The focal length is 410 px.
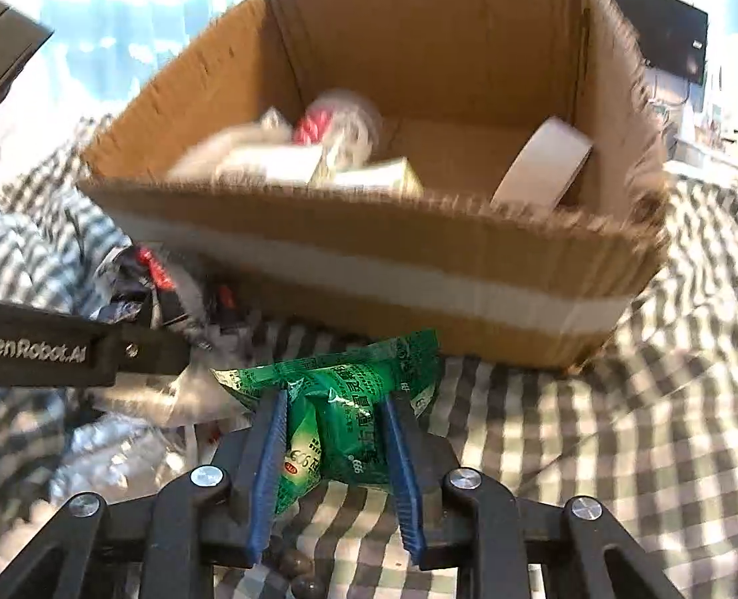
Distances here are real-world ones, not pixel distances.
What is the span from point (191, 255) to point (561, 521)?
0.20 meters

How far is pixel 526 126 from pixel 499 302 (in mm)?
234

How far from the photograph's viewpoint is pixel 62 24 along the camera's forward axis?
2.205 ft

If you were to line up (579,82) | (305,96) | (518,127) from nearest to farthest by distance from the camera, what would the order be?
(579,82), (518,127), (305,96)

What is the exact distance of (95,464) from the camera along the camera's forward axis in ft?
0.49

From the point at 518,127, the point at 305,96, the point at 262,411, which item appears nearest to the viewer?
the point at 262,411

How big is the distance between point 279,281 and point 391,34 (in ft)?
0.74

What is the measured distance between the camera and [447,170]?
30.6 centimetres

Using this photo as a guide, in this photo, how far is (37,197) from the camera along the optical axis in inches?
13.21

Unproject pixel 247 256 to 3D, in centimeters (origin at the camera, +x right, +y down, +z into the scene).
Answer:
(-5.7, -2.0, 18.5)

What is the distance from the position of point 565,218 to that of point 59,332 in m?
0.17

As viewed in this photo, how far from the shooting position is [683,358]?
0.16 metres

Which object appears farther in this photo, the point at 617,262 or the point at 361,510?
the point at 361,510

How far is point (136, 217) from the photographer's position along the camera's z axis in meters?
0.19

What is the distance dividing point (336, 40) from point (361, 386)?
11.74 inches

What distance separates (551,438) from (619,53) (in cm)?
18.7

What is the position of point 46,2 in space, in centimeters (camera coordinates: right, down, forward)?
(-80.2, -76.6, 58.8)

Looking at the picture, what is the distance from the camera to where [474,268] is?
13.8 centimetres

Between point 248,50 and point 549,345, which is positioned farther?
point 248,50

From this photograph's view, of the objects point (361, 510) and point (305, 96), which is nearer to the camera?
point (361, 510)

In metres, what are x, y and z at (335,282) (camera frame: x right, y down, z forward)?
(-0.015, -0.007, 0.180)

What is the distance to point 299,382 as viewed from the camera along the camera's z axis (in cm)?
12.3

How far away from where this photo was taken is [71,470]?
145mm
